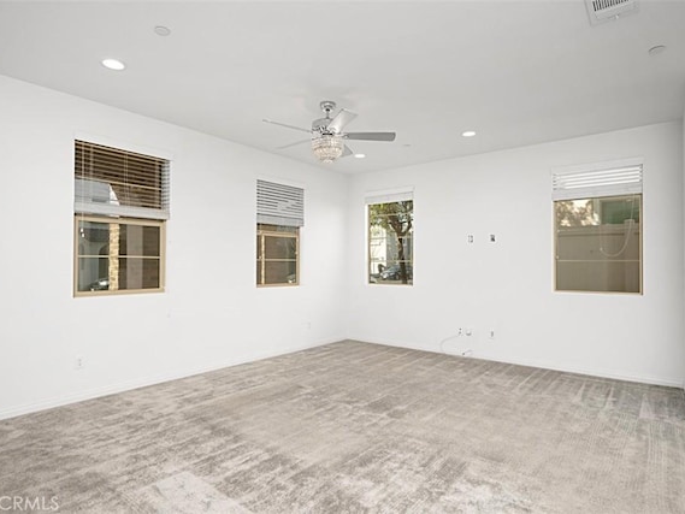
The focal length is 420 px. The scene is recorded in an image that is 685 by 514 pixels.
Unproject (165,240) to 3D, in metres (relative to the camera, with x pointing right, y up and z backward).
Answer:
(-1.99, 0.19, -4.73)

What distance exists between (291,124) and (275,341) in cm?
299

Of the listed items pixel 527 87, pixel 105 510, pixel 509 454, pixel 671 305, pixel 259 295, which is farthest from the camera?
pixel 259 295

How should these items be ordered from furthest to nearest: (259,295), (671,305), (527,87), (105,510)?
(259,295), (671,305), (527,87), (105,510)

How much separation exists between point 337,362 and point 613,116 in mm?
4257

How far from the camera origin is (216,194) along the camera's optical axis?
5.21 m

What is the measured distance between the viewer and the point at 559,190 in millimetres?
5222

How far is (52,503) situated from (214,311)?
9.78ft

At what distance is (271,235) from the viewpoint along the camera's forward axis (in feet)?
19.9

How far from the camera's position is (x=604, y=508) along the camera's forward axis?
2.20 meters

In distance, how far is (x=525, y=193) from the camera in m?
5.47

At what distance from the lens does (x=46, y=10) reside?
2.60 metres

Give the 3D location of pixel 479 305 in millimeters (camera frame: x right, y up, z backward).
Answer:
(1929, -676, -5817)

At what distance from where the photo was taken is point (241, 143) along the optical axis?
5472 millimetres

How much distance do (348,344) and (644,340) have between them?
3934 millimetres

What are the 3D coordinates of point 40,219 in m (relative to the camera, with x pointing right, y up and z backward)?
(-2.67, 0.33, -3.73)

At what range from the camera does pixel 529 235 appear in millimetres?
5422

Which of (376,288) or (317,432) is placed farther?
(376,288)

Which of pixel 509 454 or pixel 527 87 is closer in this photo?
pixel 509 454

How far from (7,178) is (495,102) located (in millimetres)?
4394

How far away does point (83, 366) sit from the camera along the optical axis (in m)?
4.00

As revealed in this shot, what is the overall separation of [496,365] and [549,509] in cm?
334
